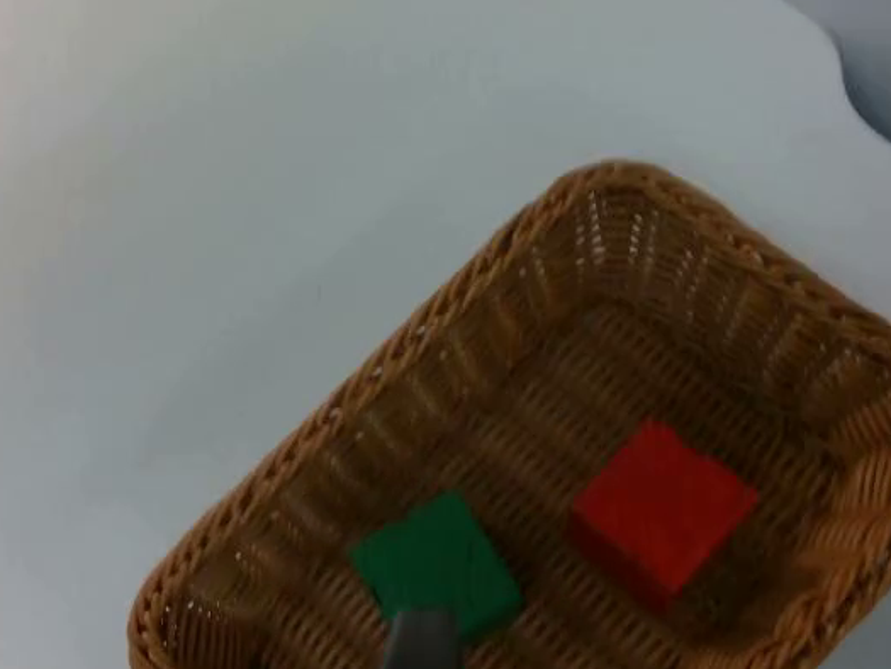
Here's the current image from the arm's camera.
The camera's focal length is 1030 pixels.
The red cube located at (661, 510) measures 48 millimeters across.
In this photo, of the red cube located at (661, 510) and the basket, the one closer to the camera is the red cube.
The green cube located at (435, 561) has a depth from the camera of 385 millimeters.
